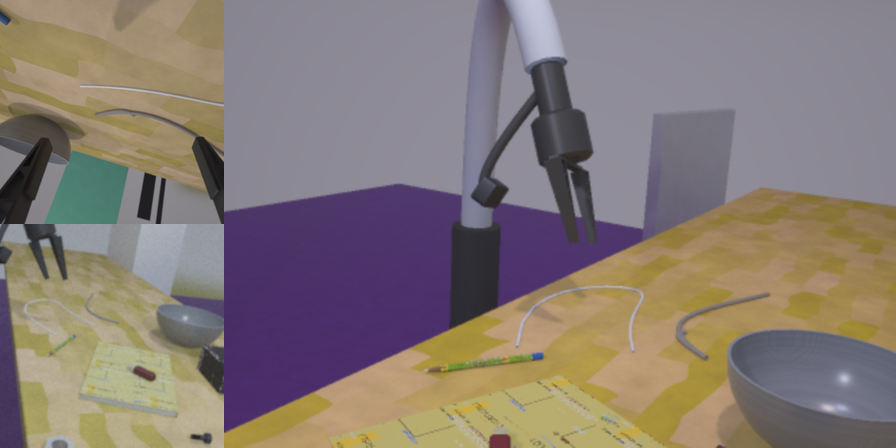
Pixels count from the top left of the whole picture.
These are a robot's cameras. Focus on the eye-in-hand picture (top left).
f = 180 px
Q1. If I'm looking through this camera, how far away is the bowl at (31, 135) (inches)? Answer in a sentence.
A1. The distance between the lens and the bowl at (31, 135) is 13.6 in.

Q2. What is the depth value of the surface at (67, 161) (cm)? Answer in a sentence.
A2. The estimated depth of the surface at (67, 161) from the camera is 40.1 cm.

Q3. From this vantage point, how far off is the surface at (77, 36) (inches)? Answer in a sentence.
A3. From the lens, the surface at (77, 36) is about 7.2 in away.

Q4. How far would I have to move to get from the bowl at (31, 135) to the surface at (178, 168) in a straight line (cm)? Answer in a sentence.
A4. In the real scene, the bowl at (31, 135) and the surface at (178, 168) are separated by 38.4 cm, point to point.

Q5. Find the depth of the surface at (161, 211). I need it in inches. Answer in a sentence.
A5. The surface at (161, 211) has a depth from the camera of 91.2 in.

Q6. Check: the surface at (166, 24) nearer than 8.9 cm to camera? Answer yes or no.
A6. no

